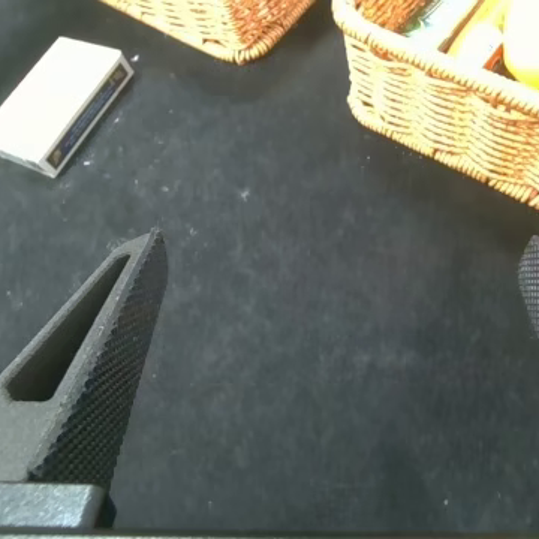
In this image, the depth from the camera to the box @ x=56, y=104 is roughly 31.4cm.
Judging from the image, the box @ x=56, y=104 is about 9.7cm long.
